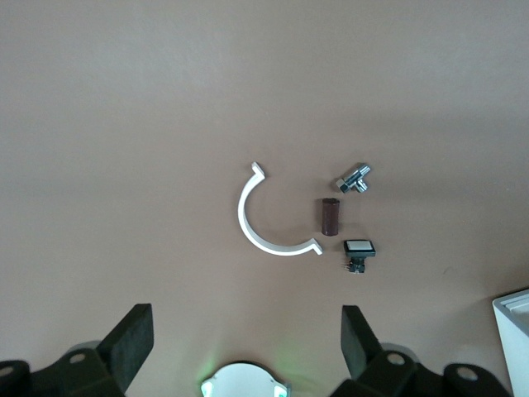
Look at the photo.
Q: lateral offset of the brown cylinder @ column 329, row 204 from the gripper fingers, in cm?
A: Just about 11 centimetres right.
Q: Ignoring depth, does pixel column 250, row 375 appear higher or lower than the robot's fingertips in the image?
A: Pixel column 250, row 375 is lower in the image.
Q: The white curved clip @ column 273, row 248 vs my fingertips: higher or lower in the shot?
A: The white curved clip @ column 273, row 248 is higher in the shot.
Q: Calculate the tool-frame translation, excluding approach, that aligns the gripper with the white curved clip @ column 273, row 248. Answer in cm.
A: It's 2 centimetres right and 6 centimetres down.
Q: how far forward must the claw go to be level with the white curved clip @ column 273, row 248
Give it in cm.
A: Around 41 centimetres to go.
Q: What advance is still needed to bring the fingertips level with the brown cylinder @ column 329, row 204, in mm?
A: 378 millimetres.
